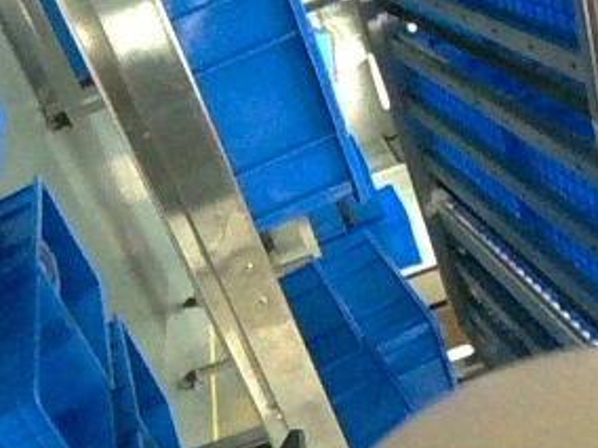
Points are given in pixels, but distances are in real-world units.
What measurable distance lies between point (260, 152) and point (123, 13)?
24.6cm

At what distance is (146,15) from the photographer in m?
0.890

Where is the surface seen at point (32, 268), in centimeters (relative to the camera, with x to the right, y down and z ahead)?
(-50.6, 8.4, 159.2)

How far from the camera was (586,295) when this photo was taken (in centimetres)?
146.4

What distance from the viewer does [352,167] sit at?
1046 mm

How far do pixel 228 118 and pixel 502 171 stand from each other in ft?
2.520

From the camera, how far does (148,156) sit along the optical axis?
0.932 meters

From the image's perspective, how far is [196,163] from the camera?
973 millimetres

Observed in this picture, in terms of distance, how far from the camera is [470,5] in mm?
1492

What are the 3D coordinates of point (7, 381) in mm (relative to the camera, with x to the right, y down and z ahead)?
(-452, 245, 1291)

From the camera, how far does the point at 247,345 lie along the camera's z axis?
3.593 feet

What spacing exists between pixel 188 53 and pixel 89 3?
5.21 inches

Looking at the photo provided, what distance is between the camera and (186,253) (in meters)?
0.999

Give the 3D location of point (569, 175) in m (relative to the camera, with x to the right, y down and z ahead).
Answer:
(0.453, -0.081, 1.423)

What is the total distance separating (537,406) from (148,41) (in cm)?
87.3

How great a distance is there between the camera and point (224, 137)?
102.4cm
